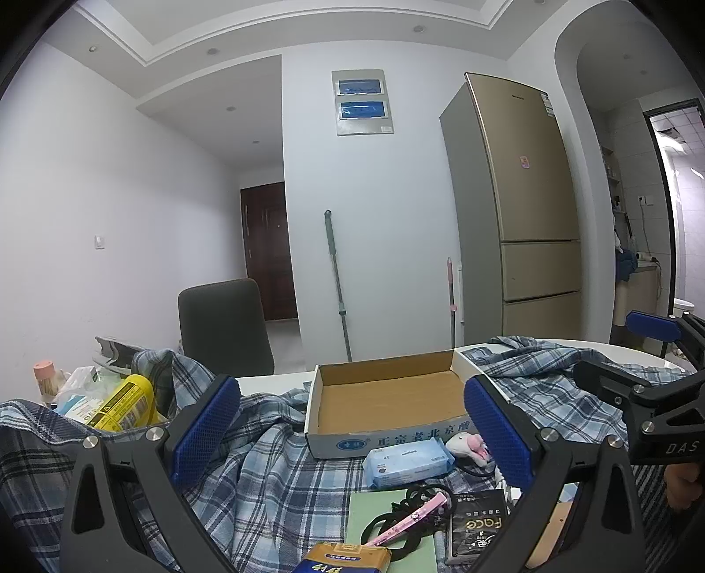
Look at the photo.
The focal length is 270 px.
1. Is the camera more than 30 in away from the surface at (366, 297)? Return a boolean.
true
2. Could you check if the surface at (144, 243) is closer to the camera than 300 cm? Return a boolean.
true
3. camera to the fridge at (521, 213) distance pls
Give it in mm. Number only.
949
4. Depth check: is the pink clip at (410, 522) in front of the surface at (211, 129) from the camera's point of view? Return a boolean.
true
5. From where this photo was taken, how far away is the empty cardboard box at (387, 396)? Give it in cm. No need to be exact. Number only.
39
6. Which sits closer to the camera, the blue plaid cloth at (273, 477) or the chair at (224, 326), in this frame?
blue plaid cloth
